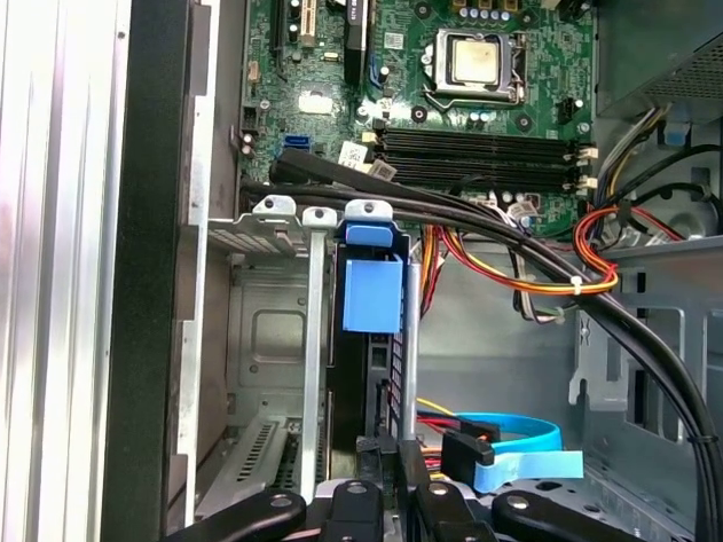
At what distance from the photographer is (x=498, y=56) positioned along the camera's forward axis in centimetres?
31.5

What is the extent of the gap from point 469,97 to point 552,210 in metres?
0.098

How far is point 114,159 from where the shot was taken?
31.5 centimetres

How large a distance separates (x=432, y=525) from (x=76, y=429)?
30.3 centimetres

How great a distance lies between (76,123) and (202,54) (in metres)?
0.219

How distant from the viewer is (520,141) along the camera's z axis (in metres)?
0.313

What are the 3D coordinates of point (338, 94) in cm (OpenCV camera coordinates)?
(-1.6, -12.0, 31.0)

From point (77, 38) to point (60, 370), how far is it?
23.2cm

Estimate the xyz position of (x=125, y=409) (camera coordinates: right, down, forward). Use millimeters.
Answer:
(-74, 44, 141)

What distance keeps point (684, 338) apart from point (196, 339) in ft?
0.766

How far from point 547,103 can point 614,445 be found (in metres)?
0.233

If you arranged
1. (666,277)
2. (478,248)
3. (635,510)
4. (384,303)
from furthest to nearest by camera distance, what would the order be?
1. (478,248)
2. (666,277)
3. (635,510)
4. (384,303)

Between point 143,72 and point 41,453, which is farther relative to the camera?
point 41,453

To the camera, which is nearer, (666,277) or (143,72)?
(143,72)

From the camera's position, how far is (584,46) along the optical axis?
1.070 feet

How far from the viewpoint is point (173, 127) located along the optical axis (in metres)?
0.145

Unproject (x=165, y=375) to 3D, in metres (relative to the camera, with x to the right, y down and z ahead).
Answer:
(-0.062, 0.033, 0.143)

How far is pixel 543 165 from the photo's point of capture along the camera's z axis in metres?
0.316

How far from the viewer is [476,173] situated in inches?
12.03

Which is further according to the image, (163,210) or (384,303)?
(384,303)

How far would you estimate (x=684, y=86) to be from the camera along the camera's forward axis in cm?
28.2

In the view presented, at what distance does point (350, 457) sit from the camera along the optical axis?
0.165m

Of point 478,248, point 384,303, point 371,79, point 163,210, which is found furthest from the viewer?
point 478,248
